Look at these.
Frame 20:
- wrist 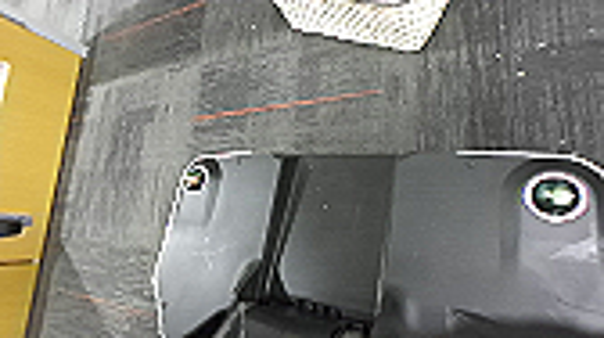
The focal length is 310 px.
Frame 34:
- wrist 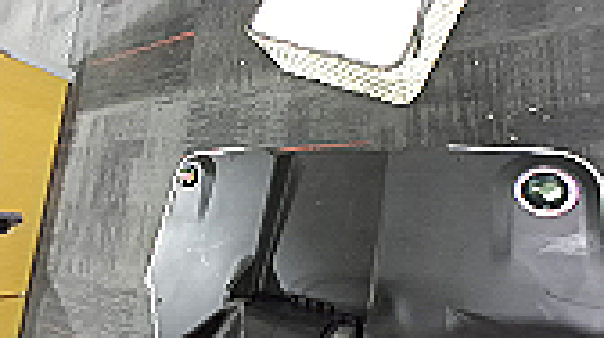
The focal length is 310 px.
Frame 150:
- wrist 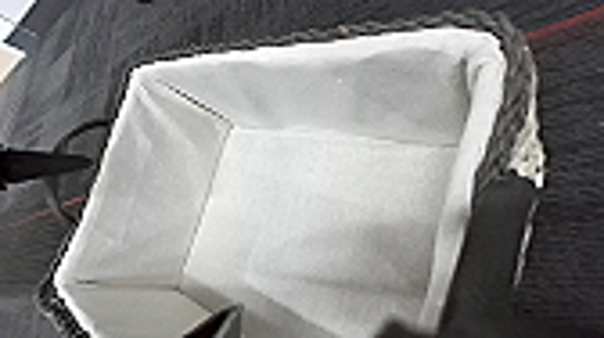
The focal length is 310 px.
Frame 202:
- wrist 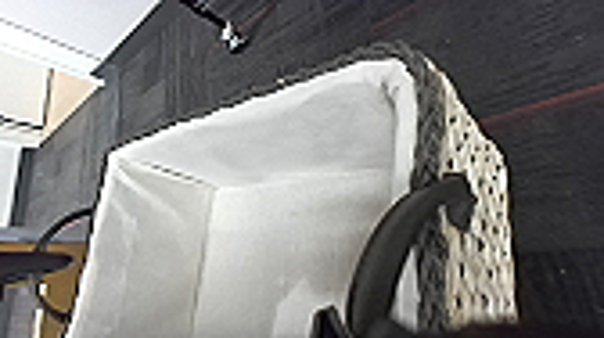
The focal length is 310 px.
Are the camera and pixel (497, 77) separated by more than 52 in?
No
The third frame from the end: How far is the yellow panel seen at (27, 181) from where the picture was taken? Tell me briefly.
It's about 50.1 in away.
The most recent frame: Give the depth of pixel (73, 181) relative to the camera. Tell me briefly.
Depth: 79.1 in.
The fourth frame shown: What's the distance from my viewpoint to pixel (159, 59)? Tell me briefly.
Depth: 60.0 in.
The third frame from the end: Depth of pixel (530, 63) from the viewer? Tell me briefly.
Roughly 24.3 in from the viewpoint.
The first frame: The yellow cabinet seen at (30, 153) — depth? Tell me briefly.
I'd say 50.2 in.
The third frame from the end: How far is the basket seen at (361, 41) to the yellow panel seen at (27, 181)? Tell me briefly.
approx 55.9 in
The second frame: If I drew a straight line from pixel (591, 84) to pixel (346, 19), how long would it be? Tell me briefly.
About 18.2 in.
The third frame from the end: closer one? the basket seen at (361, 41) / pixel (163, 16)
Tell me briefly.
The nearer one is the basket seen at (361, 41).
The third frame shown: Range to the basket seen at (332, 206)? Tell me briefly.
Roughly 13.1 in from the viewpoint.
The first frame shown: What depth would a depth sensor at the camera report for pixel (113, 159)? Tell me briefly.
Roughly 47.3 in from the viewpoint.
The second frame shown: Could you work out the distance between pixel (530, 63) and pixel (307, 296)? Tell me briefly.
I get 24.4 in.
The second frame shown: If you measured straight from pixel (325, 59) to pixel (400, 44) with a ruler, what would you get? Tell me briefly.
It comes to 6.4 in.
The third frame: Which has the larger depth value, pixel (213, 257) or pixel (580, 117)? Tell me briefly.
That's pixel (213, 257).
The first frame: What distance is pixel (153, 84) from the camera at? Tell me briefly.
Looks like 46.3 in.
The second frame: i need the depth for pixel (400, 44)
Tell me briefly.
Roughly 22.1 in.
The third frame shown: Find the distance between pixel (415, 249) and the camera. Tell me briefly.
It's roughly 10.6 in from the lens.
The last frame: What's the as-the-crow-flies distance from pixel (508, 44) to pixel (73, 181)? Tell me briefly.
roughly 91.6 in
